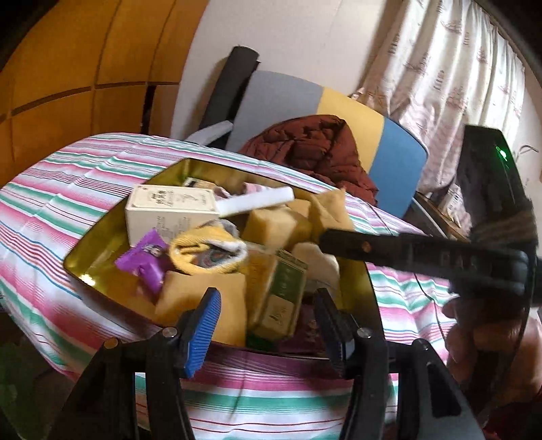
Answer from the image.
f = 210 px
From the lens, point <168, 127> is about 1163mm away.
The z-distance from the camera to point <300, 119> is 859mm.
From the viewpoint of this photo, point <327, 91> is 860mm away.
The depth of point <292, 259> is 177mm.
Along the camera's viewing axis, point <153, 303> is 165mm out.
Measured from the camera, the closer of point <215, 304> and point <284, 339> is point <215, 304>.
